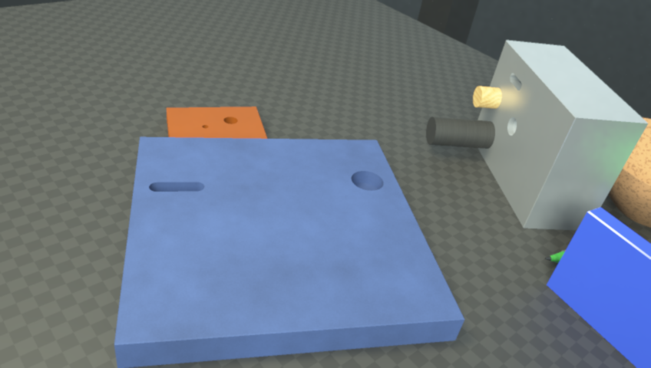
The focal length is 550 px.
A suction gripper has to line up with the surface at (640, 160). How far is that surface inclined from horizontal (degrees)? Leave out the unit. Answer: 49
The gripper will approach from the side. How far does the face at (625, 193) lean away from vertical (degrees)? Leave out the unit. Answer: 33
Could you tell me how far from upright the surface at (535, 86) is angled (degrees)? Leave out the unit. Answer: 0
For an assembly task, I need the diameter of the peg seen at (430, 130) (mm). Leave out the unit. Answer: 28
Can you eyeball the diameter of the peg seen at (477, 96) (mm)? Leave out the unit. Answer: 21
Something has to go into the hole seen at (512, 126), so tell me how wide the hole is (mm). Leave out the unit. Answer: 17
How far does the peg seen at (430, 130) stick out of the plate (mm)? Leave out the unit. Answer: 62
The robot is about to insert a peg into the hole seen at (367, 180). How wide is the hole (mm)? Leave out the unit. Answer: 28
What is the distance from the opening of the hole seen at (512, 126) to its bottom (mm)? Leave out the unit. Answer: 6
